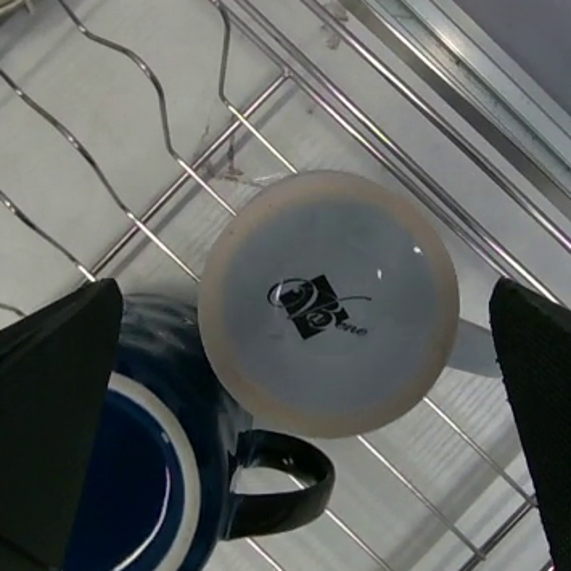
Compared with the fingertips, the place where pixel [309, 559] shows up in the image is lower.
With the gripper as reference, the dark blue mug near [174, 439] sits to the left.
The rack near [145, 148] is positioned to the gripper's left.
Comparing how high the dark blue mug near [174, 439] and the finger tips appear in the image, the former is lower.
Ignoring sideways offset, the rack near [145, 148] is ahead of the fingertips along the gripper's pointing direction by 12 cm.
